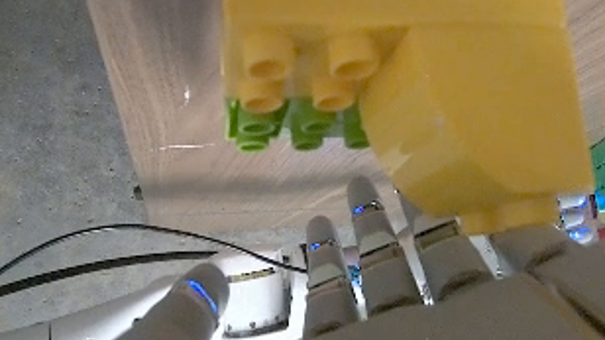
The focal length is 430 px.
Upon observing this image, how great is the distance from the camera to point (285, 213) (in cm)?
67.3

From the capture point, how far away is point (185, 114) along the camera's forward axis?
0.824ft

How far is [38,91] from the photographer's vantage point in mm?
816

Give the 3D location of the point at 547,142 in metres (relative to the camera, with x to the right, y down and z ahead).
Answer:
(0.043, -0.004, 0.076)

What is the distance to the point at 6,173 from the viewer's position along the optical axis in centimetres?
77.4

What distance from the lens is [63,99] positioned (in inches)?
32.51

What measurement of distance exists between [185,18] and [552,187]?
0.439 ft

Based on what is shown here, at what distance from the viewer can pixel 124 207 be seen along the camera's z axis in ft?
2.67

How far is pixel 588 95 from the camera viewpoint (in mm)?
271

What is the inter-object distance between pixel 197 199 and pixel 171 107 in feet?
0.92

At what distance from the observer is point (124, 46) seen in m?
0.18

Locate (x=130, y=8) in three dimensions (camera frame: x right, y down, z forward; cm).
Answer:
(-6.0, -5.1, 15.5)

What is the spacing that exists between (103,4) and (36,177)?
2.487 feet

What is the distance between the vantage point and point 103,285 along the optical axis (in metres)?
0.79

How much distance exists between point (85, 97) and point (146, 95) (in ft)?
2.31

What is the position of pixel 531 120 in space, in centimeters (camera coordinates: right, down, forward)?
(4.0, -0.8, 7.7)
